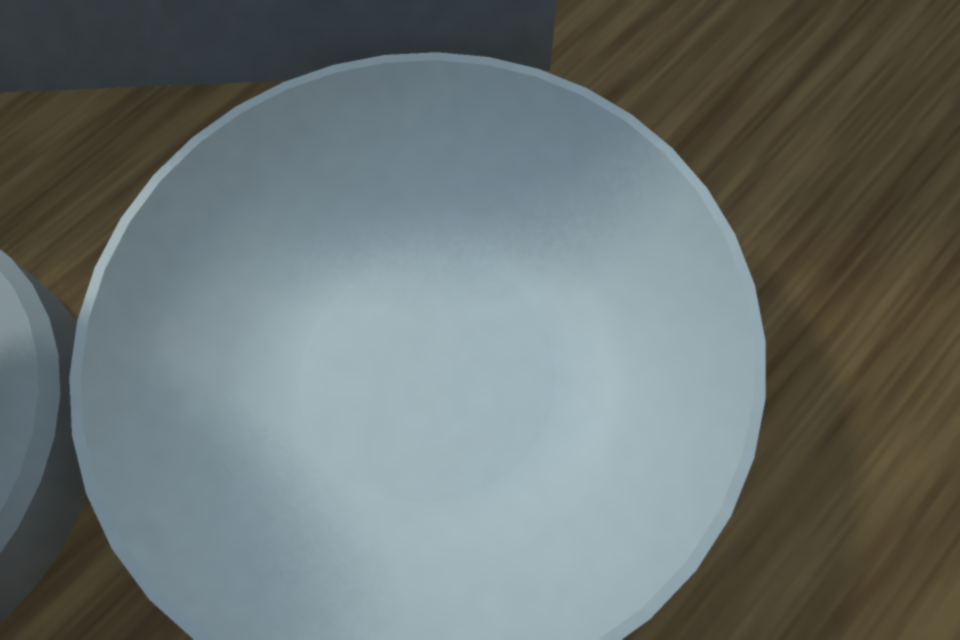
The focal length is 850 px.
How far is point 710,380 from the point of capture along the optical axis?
236 mm

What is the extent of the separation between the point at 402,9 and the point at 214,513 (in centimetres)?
16.9

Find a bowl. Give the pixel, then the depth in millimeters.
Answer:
[418, 363], 264 millimeters

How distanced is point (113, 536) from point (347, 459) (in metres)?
0.07

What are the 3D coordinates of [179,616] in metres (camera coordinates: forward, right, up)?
(0.202, -0.072, -0.071)

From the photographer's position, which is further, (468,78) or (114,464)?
(468,78)

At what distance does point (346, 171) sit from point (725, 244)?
0.399 feet

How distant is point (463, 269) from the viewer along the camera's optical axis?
27.6 cm

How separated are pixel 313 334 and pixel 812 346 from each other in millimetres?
158

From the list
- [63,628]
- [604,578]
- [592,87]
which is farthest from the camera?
[592,87]

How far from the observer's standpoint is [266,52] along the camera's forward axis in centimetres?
29.6

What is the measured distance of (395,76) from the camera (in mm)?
266

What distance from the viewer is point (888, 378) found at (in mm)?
264

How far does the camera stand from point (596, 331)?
265 mm

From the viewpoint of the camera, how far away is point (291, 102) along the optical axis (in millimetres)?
262

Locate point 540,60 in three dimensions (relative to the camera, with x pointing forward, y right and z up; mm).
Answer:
(305, 22, 93)

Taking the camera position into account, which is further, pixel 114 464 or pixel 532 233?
pixel 532 233

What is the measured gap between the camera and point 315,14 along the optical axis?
0.28m
